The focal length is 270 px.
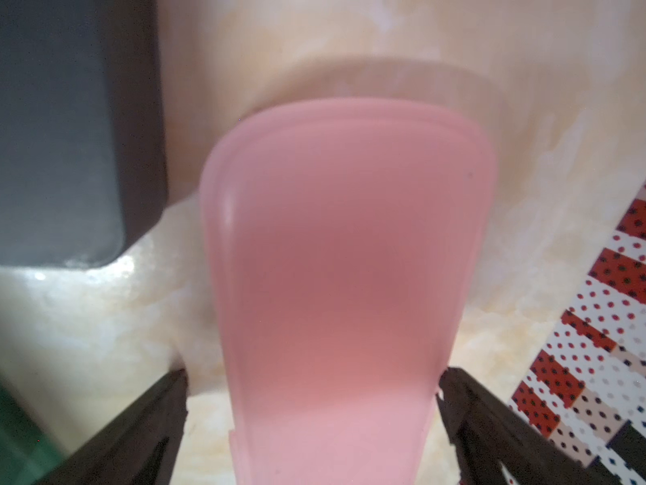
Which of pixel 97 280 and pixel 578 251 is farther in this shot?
pixel 578 251

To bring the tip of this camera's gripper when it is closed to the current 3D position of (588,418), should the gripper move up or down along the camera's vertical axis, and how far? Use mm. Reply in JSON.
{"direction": "down", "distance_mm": 57}

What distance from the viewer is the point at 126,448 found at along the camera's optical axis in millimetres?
67

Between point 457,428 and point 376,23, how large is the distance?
117 millimetres

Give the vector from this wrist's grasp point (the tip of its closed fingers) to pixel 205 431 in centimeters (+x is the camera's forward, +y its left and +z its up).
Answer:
(1.4, 4.5, -2.3)

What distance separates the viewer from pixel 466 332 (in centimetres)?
12.3

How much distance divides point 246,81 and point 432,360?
0.114 metres

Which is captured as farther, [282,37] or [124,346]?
[124,346]

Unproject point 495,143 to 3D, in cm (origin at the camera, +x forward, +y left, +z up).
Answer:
(8.9, -5.5, 3.0)

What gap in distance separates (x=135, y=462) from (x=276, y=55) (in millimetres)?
104

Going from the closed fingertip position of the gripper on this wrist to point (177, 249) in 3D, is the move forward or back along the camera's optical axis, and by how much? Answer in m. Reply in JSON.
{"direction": "back", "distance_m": 0.018}

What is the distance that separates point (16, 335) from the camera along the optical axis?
76mm

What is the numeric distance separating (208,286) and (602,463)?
0.833ft

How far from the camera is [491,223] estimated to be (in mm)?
102

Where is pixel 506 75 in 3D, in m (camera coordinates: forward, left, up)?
(0.081, -0.053, 0.045)

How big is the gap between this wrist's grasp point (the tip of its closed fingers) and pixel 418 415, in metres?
0.059

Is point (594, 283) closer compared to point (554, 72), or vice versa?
point (554, 72)

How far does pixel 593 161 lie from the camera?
101mm

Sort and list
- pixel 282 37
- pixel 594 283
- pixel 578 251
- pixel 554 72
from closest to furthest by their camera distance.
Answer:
pixel 282 37, pixel 554 72, pixel 578 251, pixel 594 283

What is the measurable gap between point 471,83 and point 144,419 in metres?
0.127

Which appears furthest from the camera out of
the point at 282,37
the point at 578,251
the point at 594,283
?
the point at 594,283

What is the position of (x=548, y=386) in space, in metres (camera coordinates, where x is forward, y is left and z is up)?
(0.207, -0.164, -0.098)

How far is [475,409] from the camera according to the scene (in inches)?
3.41

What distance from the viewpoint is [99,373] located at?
8.8 cm

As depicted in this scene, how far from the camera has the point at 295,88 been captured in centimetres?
6.9

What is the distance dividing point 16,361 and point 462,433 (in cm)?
14.3

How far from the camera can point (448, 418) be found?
0.099 m
